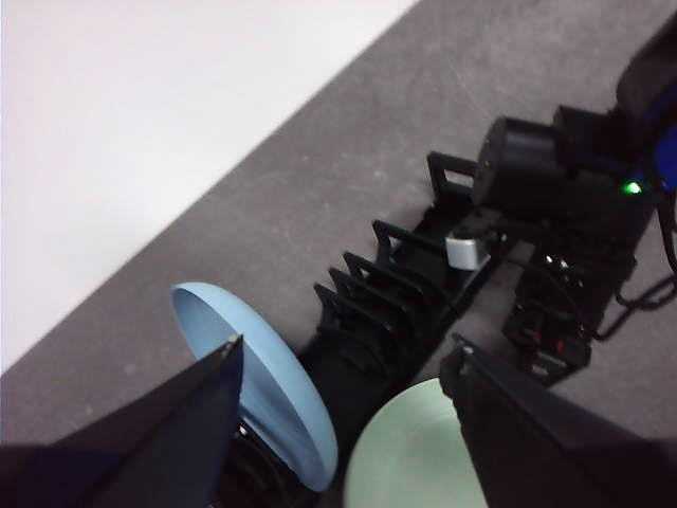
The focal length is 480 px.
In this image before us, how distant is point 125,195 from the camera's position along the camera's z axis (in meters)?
0.725

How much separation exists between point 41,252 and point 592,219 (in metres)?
0.685

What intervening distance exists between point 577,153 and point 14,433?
0.704 meters

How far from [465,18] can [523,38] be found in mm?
149

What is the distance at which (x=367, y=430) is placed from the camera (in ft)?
1.399

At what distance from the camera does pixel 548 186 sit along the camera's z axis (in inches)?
11.84

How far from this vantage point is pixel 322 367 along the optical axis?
498 millimetres

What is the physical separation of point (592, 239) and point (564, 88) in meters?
0.416

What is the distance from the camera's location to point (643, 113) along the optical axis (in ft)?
0.836

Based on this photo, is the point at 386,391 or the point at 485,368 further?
the point at 386,391

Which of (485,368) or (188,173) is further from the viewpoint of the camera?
(188,173)

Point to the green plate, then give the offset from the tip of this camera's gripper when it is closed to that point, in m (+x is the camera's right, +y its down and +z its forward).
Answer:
(408, 456), offset (0.054, 0.149, 0.286)

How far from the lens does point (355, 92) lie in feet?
2.758

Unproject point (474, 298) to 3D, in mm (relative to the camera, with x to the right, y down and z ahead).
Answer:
(131, 45, 492)

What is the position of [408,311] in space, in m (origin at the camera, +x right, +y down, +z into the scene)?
(0.055, 0.051, 0.426)

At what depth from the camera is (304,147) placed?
79.1 centimetres

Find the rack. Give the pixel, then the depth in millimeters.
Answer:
(402, 286), 446 millimeters

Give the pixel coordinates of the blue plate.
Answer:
(263, 382)

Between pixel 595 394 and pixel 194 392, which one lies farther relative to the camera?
pixel 595 394

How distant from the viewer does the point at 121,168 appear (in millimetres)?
708
